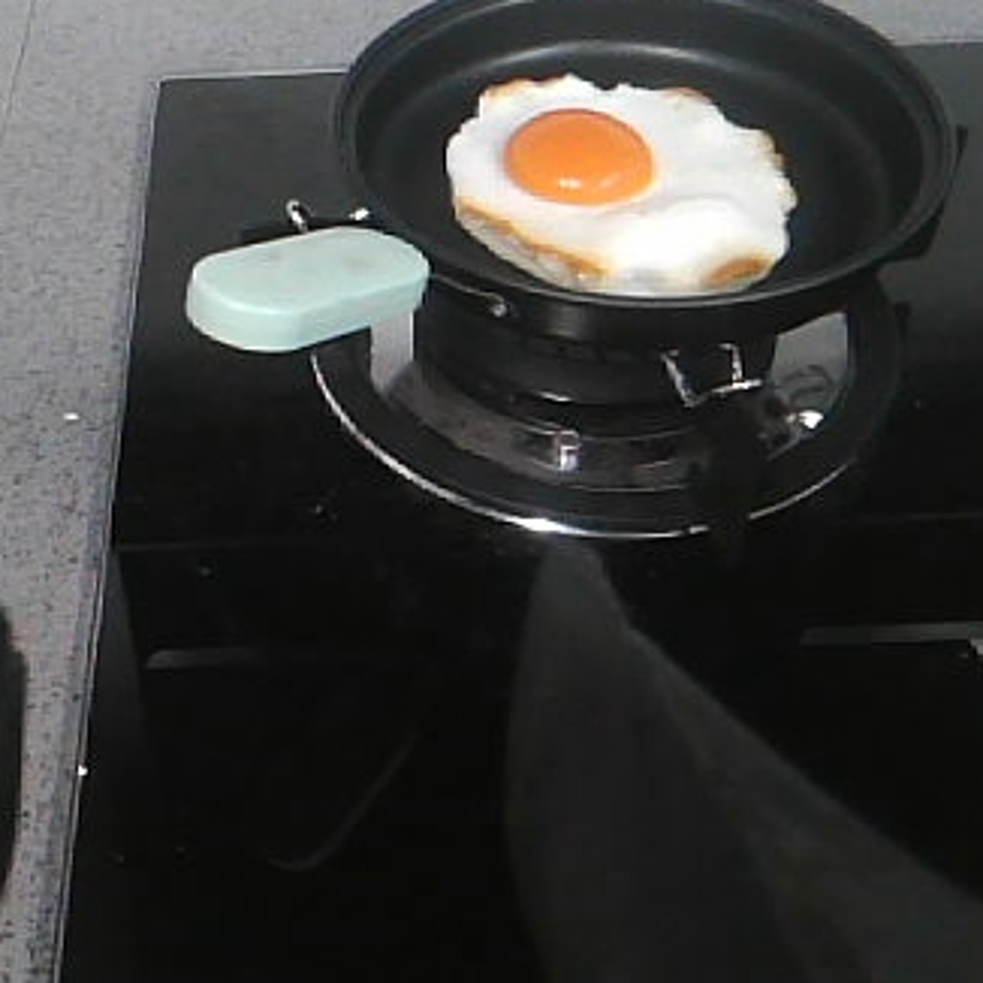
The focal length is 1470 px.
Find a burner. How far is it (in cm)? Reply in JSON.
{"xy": [538, 459], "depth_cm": 40.8}
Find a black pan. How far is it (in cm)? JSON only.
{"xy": [866, 137], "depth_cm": 41.0}
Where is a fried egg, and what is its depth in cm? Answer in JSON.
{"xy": [616, 194], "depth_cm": 39.7}
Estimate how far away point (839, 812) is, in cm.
8.9
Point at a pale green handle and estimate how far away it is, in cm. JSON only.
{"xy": [287, 293], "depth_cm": 31.1}
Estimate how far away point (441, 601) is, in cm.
38.8
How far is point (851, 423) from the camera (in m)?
0.418
